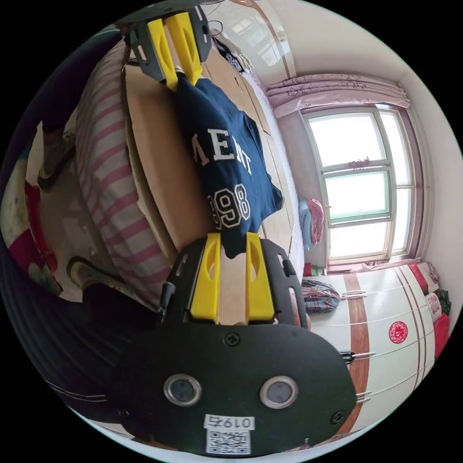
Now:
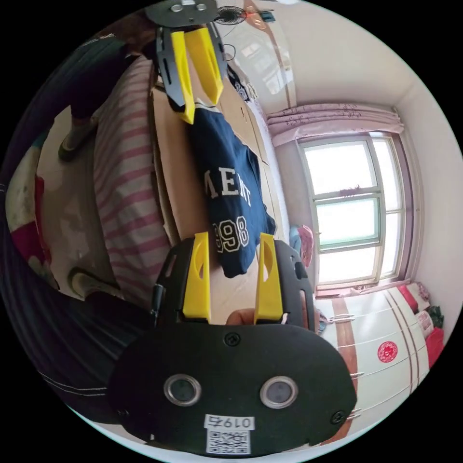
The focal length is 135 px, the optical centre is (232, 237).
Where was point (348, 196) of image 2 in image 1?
[358, 168]
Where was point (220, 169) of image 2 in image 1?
[209, 130]
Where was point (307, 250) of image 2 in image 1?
[317, 225]
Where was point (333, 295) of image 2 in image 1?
[344, 270]
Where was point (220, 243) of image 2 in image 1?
[217, 218]
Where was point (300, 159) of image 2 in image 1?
[305, 130]
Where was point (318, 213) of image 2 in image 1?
[327, 186]
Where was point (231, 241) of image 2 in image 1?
[230, 215]
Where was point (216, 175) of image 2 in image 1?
[205, 138]
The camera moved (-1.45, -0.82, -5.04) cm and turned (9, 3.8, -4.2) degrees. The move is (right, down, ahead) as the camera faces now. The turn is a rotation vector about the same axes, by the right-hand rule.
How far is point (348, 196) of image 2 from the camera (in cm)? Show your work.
Match in image 1: (358, 168)
Lens distortion: too large to triangulate
Estimated depth ~ 235.3 cm
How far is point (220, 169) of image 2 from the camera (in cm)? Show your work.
Match in image 1: (209, 130)
Lens distortion: too large to triangulate
Estimated depth ~ 25.2 cm
